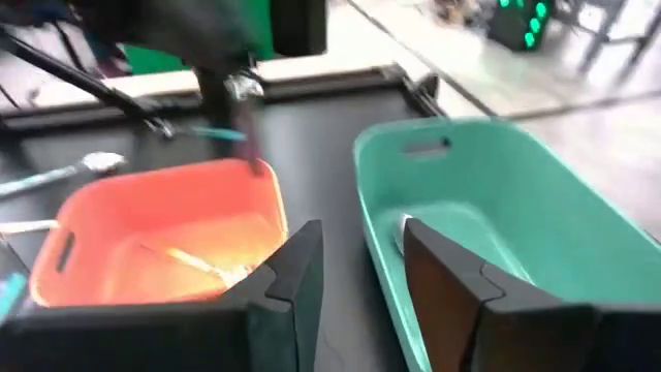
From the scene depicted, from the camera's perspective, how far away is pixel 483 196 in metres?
0.407

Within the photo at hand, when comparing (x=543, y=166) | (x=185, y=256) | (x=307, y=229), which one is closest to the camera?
(x=307, y=229)

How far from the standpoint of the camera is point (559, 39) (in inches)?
134.31

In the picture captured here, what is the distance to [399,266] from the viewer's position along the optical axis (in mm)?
365

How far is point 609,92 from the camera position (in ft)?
8.449

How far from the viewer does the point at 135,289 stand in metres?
0.339

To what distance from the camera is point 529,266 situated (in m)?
0.349

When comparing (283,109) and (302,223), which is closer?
(302,223)

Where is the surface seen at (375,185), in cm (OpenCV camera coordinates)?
(5.5, -0.2, 39.8)

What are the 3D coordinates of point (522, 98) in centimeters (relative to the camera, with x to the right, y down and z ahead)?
(144.6, -66.0, 250.3)

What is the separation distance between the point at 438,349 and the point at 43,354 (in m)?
0.075

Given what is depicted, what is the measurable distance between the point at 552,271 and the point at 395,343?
0.550ft

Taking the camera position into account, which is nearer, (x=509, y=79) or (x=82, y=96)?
(x=82, y=96)

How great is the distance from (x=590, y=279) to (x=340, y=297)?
0.221 meters

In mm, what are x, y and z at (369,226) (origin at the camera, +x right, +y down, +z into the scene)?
(38, 38, 321)

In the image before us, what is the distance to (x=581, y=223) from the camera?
292 mm

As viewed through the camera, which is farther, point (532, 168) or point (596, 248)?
point (532, 168)

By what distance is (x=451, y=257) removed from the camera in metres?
0.078

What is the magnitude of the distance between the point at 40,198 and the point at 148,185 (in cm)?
19.9

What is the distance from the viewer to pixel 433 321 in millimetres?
83

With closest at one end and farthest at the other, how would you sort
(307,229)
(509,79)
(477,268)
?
(477,268)
(307,229)
(509,79)

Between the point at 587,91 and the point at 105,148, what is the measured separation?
3.201 metres

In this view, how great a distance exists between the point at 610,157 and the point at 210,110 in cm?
229.4
